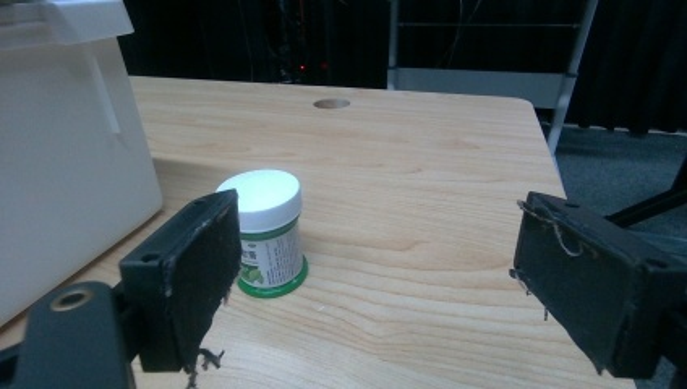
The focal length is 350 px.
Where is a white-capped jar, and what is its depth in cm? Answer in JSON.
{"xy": [273, 273], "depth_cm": 17.5}
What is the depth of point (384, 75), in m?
1.881
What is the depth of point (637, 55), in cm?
161.4
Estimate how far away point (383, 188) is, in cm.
27.5
